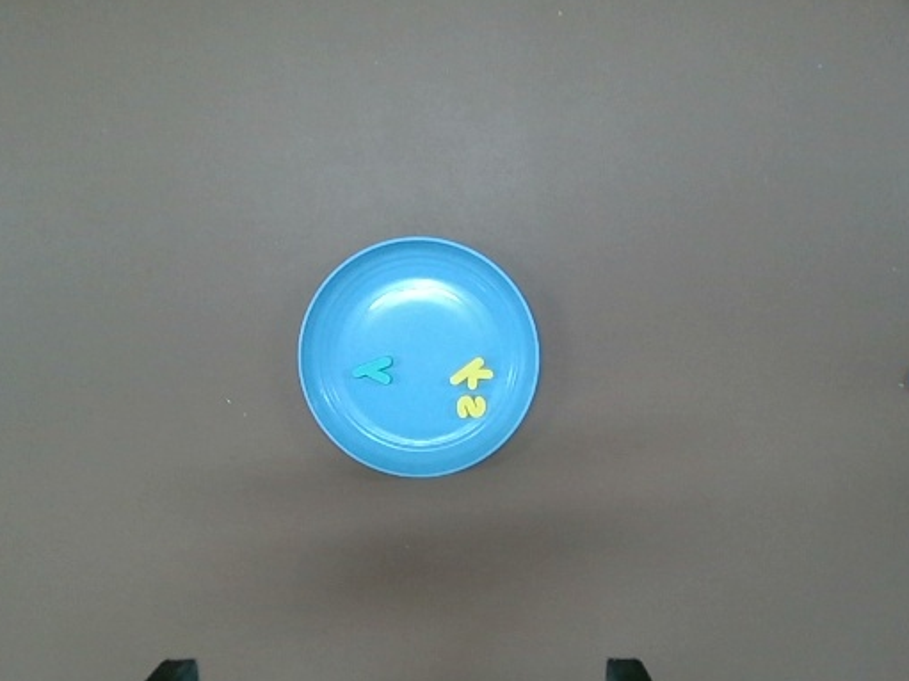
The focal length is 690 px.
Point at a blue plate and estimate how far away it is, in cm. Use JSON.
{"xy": [417, 351], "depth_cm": 58.4}
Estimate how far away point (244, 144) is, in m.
0.559
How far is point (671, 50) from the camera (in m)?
0.549
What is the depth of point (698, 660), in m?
0.642
